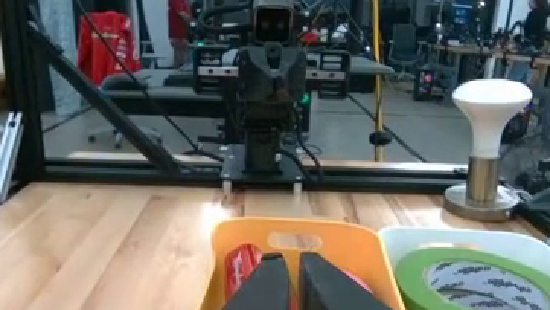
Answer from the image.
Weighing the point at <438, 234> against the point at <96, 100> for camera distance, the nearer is the point at <438, 234>.
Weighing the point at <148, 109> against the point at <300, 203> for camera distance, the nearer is the point at <300, 203>.
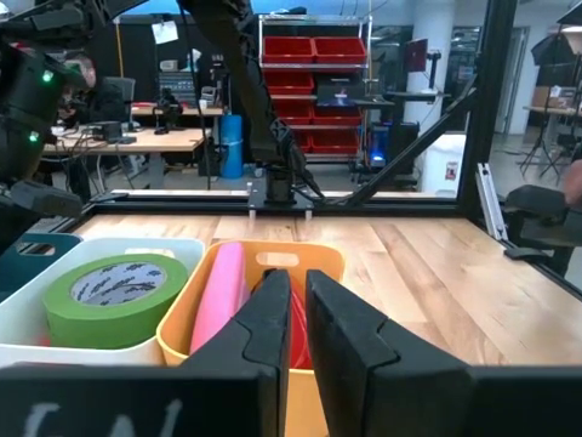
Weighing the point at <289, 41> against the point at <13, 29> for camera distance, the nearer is the point at <13, 29>.
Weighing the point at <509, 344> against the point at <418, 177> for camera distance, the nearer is the point at <509, 344>.
